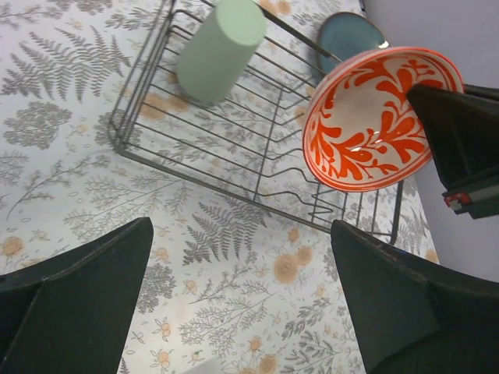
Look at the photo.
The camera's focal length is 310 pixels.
Using camera axes x right, y down, z forward, what displacement in cm would take the gripper's fingertips to the pale green cup? Answer: -3.3, -17.0, 20.4
